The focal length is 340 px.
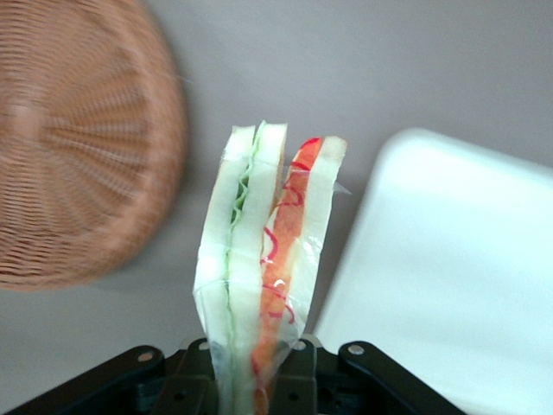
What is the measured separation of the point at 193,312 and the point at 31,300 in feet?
0.572

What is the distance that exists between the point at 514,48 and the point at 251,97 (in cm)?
22.7

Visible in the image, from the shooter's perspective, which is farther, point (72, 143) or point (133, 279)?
point (133, 279)

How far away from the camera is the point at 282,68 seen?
0.291 m

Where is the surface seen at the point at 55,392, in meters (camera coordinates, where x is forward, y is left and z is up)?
(0.093, 0.062, -0.051)

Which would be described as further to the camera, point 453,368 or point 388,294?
point 453,368

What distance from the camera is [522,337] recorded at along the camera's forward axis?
0.356 meters

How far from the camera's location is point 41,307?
14.15 inches

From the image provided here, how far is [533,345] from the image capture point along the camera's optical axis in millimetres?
358

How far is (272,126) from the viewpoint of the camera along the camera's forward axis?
0.409ft

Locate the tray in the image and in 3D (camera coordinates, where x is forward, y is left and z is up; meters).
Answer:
(449, 285), at (0.342, -0.175, -0.076)

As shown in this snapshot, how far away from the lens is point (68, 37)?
0.276 m

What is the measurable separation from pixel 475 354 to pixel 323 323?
6.74 inches

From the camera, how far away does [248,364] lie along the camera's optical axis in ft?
0.339

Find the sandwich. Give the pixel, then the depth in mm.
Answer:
[263,259], 107 mm

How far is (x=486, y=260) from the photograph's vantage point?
0.334 meters

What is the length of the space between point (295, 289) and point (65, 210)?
0.972 ft

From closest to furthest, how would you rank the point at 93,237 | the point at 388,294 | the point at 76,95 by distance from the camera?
the point at 76,95 → the point at 93,237 → the point at 388,294

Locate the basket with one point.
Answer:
(78, 147)

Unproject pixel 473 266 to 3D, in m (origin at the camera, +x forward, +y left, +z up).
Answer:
(0.335, -0.196, -0.055)
